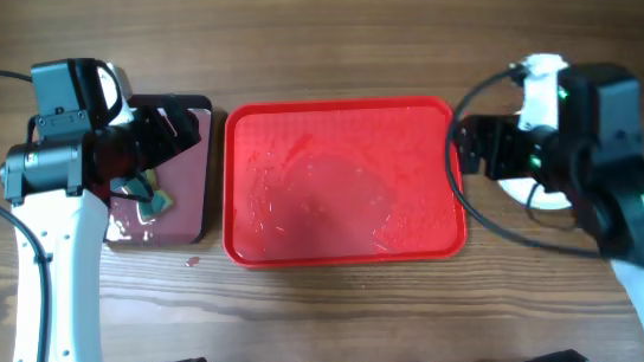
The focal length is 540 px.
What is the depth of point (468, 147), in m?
0.587
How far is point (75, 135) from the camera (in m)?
0.480
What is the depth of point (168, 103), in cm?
65.4
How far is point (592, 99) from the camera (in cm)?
45.1
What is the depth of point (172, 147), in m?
0.638
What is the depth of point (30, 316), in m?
0.412
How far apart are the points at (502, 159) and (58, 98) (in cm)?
44.6
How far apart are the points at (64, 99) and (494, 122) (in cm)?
42.7
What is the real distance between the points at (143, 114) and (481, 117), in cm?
38.5
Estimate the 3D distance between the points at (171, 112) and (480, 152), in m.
0.369
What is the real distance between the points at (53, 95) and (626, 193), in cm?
51.2
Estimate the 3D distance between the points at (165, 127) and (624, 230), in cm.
49.2
